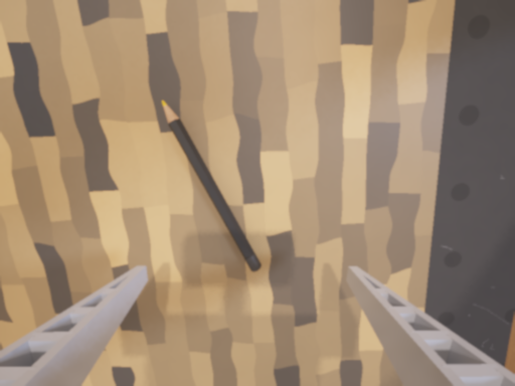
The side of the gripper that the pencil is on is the left.
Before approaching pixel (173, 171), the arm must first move 0.050 m to the left and 0.048 m up.
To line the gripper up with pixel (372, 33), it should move 0.073 m to the right and 0.128 m up.
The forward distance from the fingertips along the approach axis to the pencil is 0.034 m.
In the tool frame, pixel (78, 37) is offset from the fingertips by 0.100 m to the left, 0.127 m up and 0.049 m forward.
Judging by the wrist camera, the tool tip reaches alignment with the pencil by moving up.
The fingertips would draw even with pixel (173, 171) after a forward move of 0.043 m.
